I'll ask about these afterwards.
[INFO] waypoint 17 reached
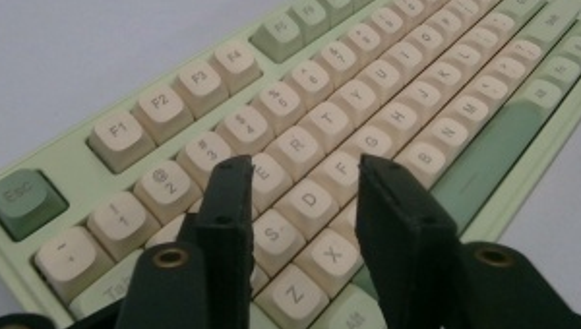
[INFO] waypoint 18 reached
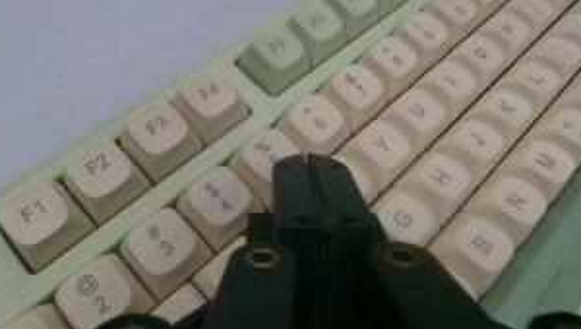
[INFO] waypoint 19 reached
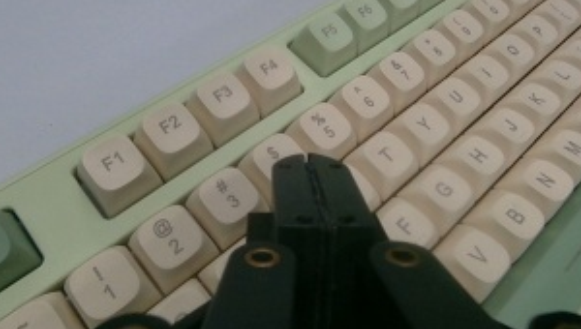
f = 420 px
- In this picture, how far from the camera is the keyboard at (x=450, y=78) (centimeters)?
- 15.3cm
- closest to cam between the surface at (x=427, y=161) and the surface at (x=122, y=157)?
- The surface at (x=122, y=157)
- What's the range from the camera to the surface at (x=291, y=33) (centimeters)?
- 15.6cm
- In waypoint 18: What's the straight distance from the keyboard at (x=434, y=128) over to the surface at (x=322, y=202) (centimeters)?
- 6.5cm
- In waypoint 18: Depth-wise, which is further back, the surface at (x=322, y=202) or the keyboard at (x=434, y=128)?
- The keyboard at (x=434, y=128)
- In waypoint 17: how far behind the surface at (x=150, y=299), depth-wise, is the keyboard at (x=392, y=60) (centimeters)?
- 13.7cm
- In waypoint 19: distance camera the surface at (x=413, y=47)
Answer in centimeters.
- 15.4cm
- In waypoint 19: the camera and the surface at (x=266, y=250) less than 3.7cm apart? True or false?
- False
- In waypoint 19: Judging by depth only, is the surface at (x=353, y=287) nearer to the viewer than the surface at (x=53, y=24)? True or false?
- True
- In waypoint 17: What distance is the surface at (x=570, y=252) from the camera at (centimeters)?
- 18.7cm
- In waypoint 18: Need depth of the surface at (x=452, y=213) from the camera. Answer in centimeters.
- 12.3cm
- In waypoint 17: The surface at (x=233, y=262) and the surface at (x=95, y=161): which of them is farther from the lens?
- The surface at (x=95, y=161)
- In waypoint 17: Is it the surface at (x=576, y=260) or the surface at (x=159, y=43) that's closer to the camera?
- The surface at (x=576, y=260)
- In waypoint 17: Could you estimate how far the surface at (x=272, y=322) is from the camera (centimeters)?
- 12.6cm
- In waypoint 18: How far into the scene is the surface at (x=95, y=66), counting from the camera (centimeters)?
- 17.6cm
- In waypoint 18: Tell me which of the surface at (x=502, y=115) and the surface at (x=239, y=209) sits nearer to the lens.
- The surface at (x=239, y=209)
